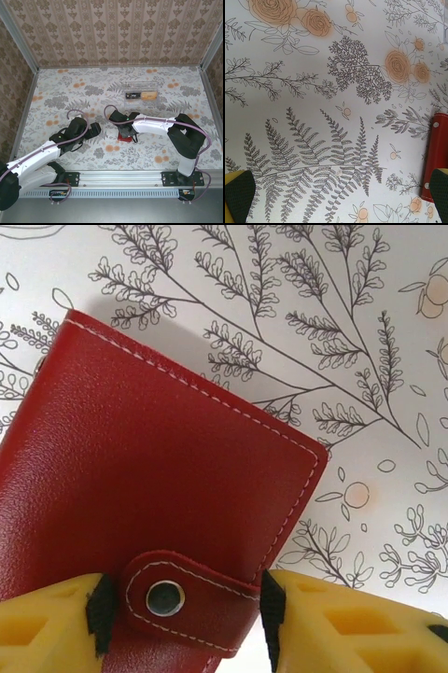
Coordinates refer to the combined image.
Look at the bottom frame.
Input: how much to nudge the hand left or right for the metal snap seen at x=165, y=598
Use inches.
Output: 0.2 to the left
